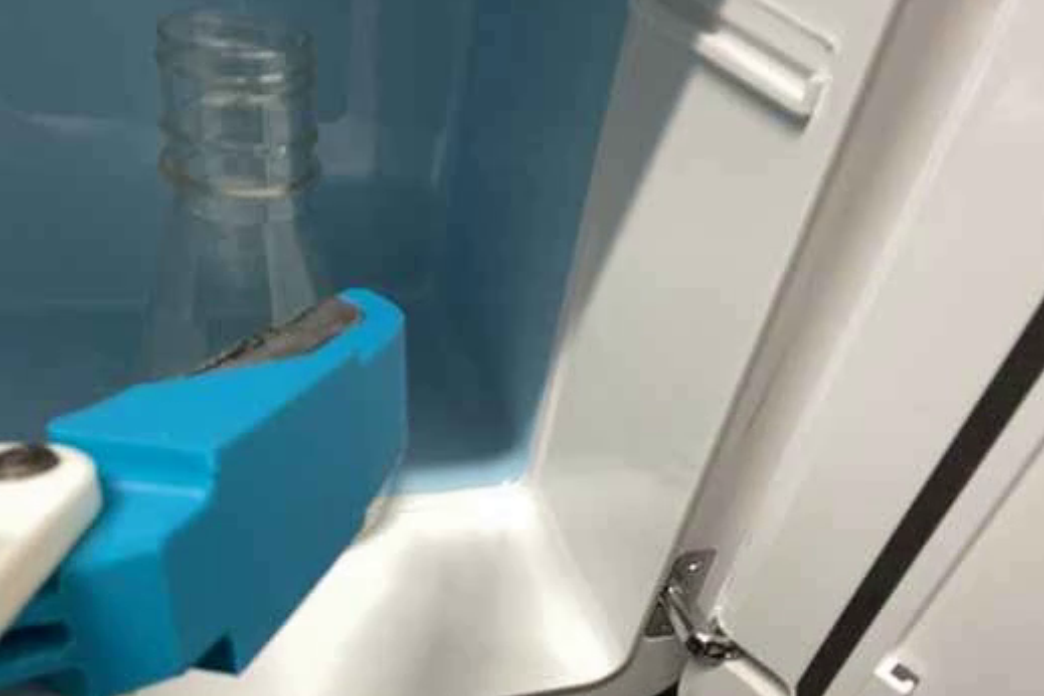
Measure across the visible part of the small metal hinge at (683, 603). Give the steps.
True span ≈ 2.4 cm
Endpoints: (673, 564), (697, 657)
Span in pixels = √((697 − 673)² + (657 − 564)²) = 96 px
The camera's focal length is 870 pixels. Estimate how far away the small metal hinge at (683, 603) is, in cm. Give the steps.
Depth = focal length × true span / span in pixels = 870 × 2.4 / 96 = 21.8 cm
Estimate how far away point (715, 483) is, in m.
0.20
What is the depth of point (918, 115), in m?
0.15
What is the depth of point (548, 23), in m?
0.25
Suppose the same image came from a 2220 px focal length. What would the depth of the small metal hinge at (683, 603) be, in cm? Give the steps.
Depth = focal length × true span / span in pixels = 2220 × 2.4 / 96 = 55.5 cm
